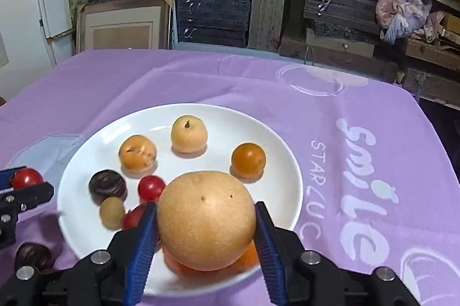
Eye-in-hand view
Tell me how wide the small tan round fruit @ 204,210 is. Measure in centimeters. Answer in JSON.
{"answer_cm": 4.2}
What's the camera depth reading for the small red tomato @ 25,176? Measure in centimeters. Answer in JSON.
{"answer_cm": 18.0}
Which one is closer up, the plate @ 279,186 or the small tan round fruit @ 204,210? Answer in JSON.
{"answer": "small tan round fruit"}
